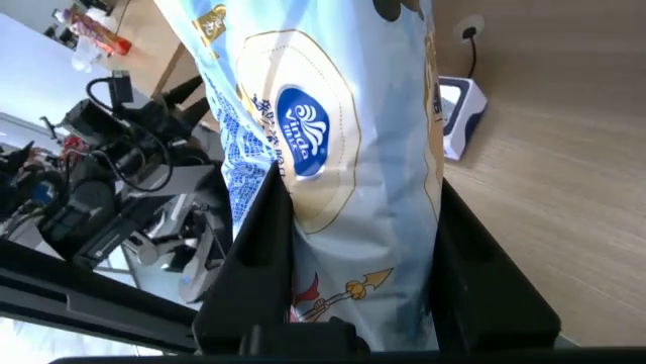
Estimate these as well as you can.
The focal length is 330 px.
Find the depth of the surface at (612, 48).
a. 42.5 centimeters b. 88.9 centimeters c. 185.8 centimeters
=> a
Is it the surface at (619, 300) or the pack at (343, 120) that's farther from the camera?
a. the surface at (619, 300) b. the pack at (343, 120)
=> a
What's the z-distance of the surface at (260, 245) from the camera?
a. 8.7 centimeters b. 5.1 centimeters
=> a
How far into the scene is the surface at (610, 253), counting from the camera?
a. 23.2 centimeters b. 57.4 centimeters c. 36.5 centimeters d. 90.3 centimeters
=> c
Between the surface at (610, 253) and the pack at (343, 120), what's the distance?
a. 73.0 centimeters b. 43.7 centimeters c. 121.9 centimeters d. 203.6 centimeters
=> b
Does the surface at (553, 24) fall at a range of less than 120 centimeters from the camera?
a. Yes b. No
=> a
